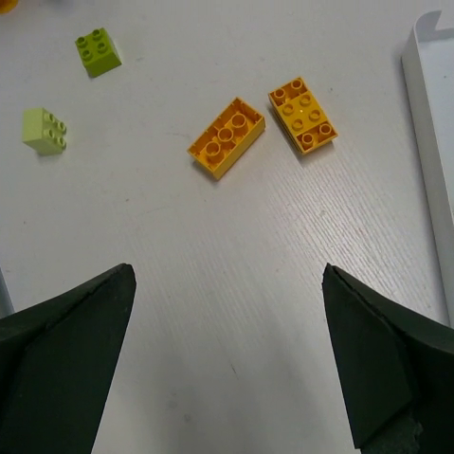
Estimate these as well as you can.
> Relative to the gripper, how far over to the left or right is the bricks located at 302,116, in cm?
5.4 centimeters to the right, more or less.
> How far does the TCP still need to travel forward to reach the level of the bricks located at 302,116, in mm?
Approximately 187 millimeters.
